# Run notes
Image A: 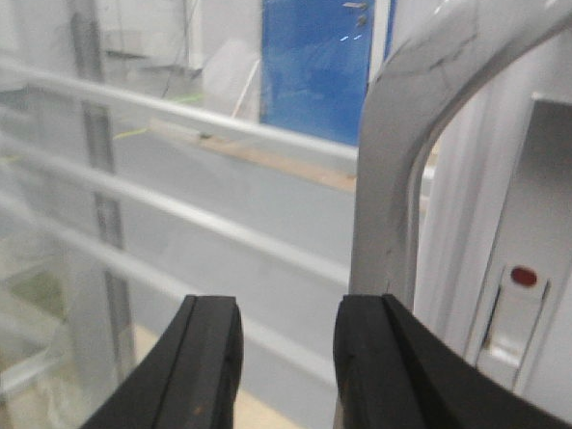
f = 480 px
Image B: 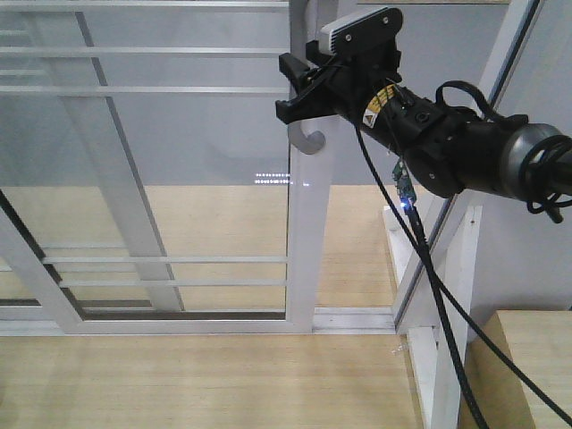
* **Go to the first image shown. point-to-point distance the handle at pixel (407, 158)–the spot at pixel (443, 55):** 5 centimeters
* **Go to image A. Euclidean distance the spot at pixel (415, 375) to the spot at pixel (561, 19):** 14 centimeters
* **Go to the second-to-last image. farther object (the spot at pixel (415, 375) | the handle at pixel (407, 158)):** The handle at pixel (407, 158)
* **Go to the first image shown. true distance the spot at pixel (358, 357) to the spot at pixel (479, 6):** 14 centimeters
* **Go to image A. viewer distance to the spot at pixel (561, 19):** 16 centimeters
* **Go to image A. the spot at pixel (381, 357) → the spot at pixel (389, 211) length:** 12 centimeters
